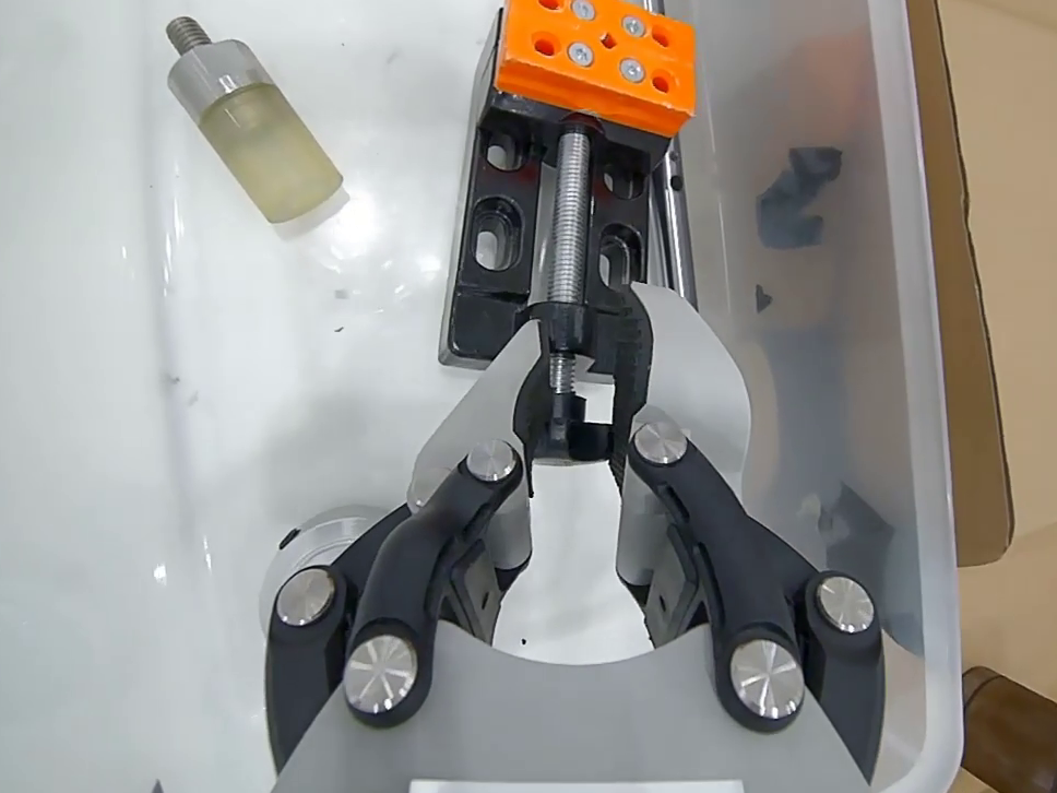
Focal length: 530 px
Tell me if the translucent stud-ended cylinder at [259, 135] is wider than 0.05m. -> no
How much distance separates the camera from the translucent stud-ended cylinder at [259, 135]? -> 14.4cm
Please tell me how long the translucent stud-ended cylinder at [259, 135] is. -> 6.4cm
